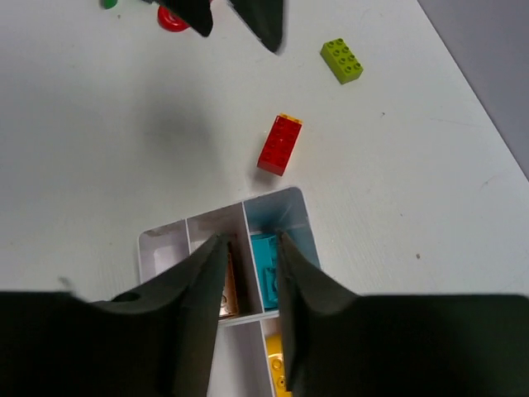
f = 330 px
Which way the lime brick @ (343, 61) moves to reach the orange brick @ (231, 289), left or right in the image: left.
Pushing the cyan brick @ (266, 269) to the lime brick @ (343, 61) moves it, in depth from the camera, farther
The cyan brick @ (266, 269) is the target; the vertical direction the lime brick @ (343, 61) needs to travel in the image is down.
